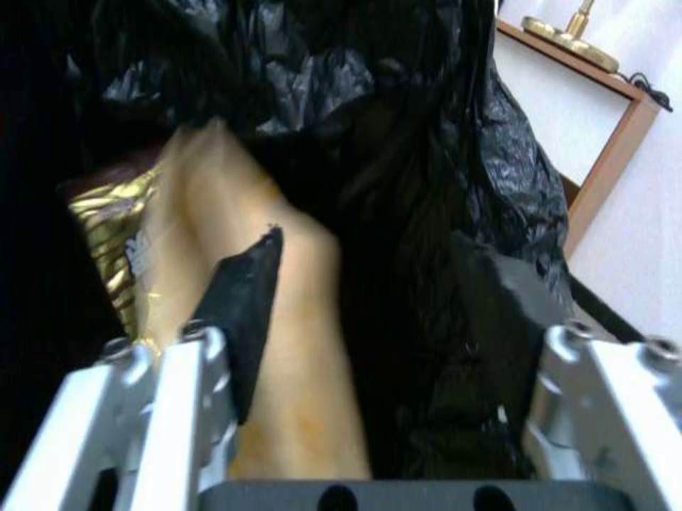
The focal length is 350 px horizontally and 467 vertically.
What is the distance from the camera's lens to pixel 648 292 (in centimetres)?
94.0

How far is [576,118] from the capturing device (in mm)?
735

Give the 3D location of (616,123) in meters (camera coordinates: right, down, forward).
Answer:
(0.549, -0.200, 0.689)

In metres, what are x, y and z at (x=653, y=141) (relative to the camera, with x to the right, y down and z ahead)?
(0.815, -0.226, 0.906)

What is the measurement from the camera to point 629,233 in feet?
3.141

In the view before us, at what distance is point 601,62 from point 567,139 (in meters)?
0.157

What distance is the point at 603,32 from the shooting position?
963 mm

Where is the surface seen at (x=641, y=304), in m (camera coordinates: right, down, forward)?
(0.828, 0.099, 0.955)

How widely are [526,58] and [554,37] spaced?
0.211 feet

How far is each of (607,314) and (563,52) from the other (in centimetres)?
61.7

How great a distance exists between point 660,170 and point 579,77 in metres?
0.396

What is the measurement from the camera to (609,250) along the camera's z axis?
0.992 m

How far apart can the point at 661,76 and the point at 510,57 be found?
16.84 inches

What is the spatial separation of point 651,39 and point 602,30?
4.47 inches

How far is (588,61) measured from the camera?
778 mm

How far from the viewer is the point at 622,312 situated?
986 millimetres

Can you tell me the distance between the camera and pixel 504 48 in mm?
820

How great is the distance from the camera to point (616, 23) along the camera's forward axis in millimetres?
943
